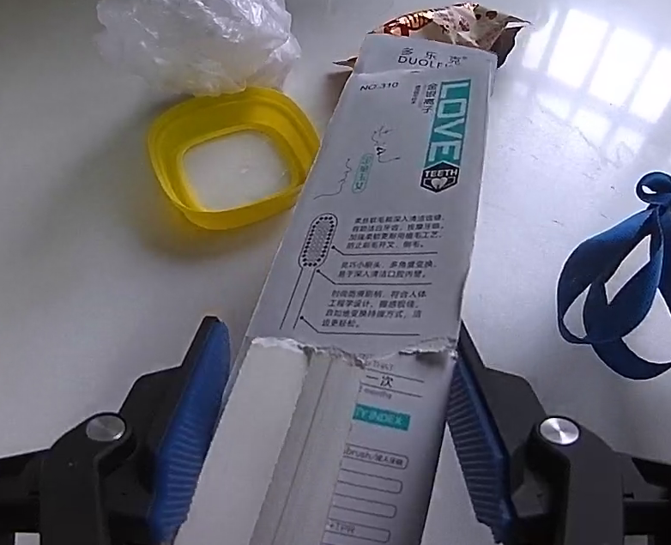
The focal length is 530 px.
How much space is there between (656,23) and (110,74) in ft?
1.44

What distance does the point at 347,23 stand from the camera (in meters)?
0.30

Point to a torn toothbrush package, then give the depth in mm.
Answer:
(383, 205), 133 mm

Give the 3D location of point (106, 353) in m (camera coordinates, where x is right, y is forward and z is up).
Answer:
(-0.085, 0.182, -0.032)

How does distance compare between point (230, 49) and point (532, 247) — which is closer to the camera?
point (230, 49)

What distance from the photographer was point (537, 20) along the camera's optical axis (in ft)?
1.09

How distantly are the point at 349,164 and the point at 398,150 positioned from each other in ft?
0.05

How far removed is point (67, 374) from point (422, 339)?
0.14 metres

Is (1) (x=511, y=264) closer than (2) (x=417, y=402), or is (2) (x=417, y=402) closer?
(2) (x=417, y=402)

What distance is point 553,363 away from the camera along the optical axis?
0.637 feet

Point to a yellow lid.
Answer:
(234,157)

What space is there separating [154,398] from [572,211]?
215 mm

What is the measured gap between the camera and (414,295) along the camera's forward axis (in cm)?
11.6

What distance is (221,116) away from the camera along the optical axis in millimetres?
240

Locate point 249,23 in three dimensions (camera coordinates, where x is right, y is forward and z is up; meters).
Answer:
(-0.036, 0.195, 0.101)

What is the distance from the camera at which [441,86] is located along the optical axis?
0.499 ft

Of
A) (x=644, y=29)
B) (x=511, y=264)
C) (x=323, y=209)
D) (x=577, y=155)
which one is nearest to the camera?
(x=323, y=209)

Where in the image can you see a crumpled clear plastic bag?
(196, 26)

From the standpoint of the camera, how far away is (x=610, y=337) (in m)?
0.15

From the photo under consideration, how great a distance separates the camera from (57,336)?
0.601ft
